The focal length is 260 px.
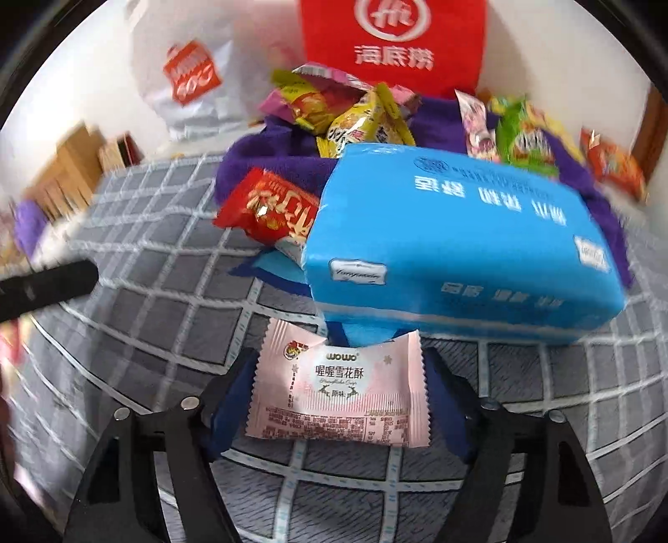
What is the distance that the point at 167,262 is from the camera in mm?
162

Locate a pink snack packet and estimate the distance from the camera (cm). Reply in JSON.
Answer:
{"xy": [340, 393], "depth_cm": 10.3}

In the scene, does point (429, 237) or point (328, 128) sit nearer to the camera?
point (429, 237)

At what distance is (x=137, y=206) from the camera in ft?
0.699

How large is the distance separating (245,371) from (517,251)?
0.371 feet

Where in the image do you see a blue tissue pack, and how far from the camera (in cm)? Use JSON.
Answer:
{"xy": [459, 242], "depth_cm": 8.3}

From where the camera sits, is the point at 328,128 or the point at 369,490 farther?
the point at 328,128

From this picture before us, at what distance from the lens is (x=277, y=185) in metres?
0.144

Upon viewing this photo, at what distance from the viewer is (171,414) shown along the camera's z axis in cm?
6.1

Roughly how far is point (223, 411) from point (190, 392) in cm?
6.0

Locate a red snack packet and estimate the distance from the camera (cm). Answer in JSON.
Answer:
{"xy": [272, 209], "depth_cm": 14.0}

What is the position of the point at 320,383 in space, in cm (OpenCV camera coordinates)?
(-0.8, 4.3, 10.5)

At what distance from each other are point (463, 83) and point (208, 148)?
339mm

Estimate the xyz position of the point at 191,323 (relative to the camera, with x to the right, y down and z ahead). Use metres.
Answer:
(-0.088, 0.024, 0.134)

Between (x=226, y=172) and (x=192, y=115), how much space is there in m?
0.236

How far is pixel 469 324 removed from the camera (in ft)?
0.342

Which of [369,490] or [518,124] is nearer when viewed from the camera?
[369,490]

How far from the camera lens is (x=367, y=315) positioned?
115mm

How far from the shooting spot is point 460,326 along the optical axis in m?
0.108

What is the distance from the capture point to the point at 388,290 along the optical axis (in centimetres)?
9.2
